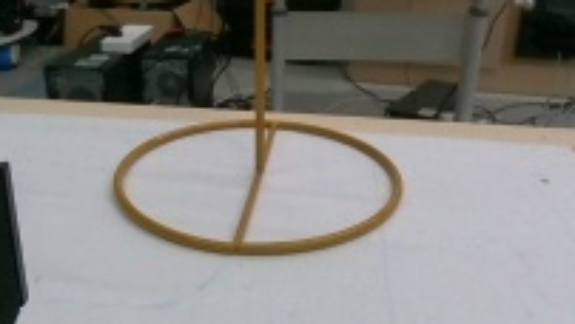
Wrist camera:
[INFO] lens-to-spot at (x=405, y=171) distance: 0.37 m
[INFO] the spot at (x=516, y=63) depth estimate: 2.48 m
[INFO] the spot at (x=220, y=32) depth value: 2.74 m
[INFO] depth reading for the spot at (x=311, y=4): 2.65 m
[INFO] direct distance the spot at (x=311, y=4)–the spot at (x=476, y=7): 0.98 m
[INFO] camera-to-spot at (x=132, y=177) distance: 0.35 m
